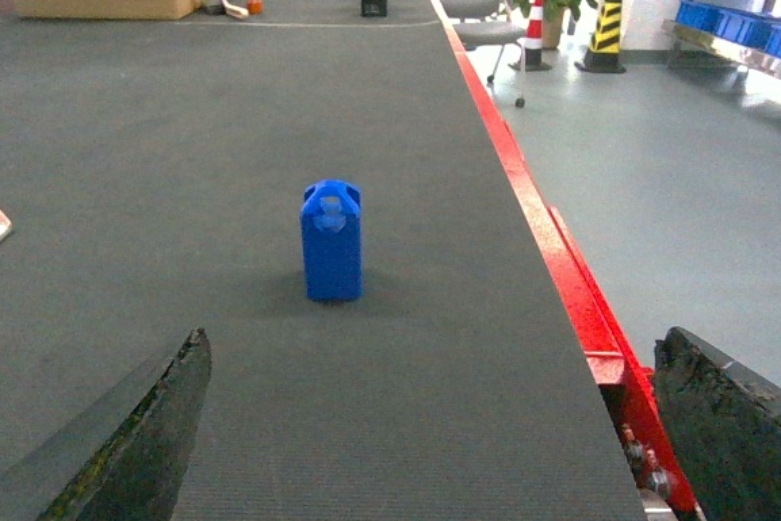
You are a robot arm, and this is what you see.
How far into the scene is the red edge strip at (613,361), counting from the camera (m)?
That's 0.396 m.
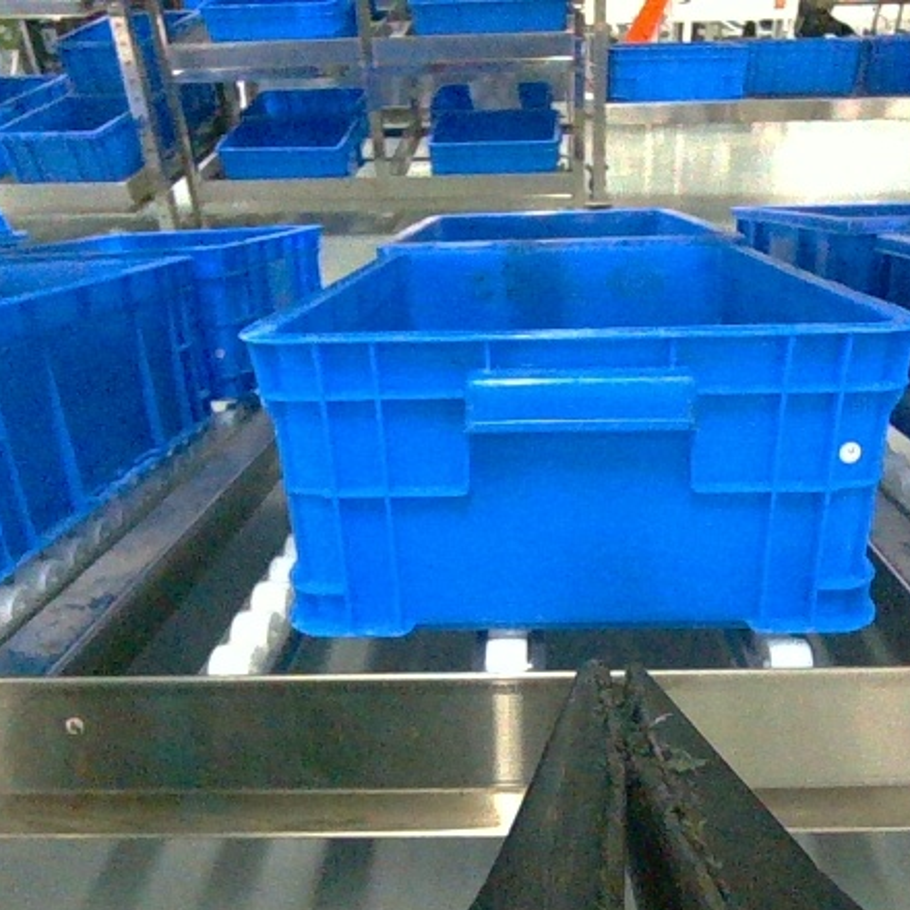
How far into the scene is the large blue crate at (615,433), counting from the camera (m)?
That's 0.388 m.
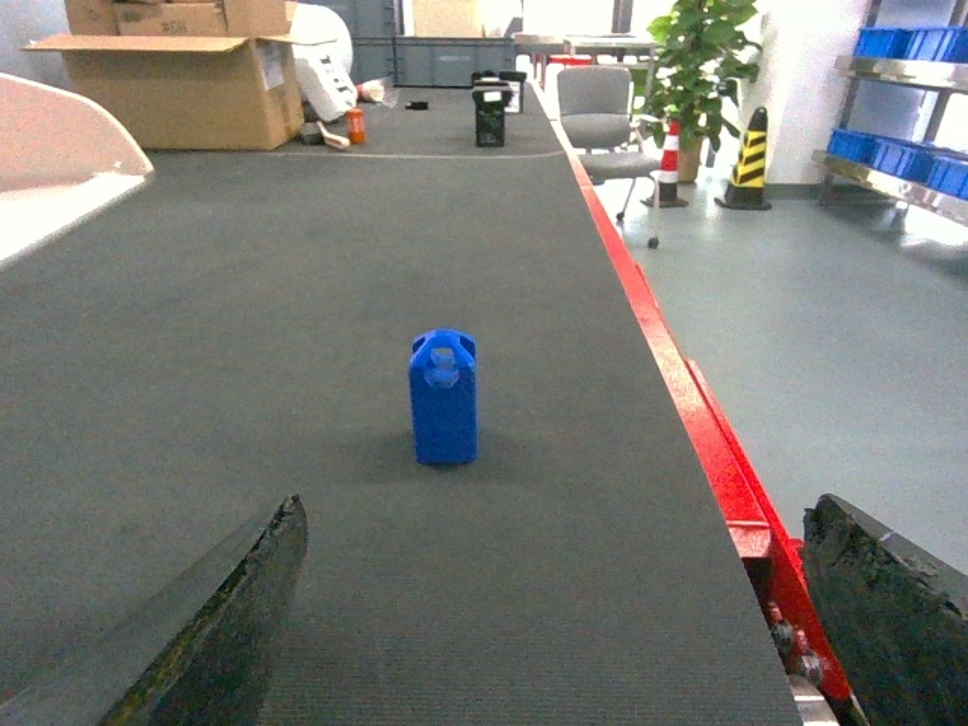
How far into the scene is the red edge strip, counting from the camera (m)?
That's 0.398 m.
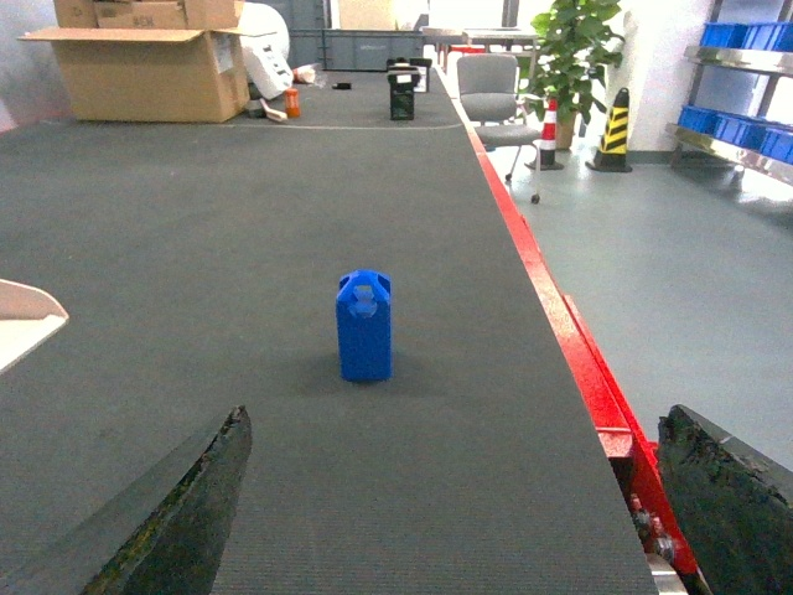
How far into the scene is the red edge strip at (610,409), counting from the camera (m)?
That's 0.426 m.
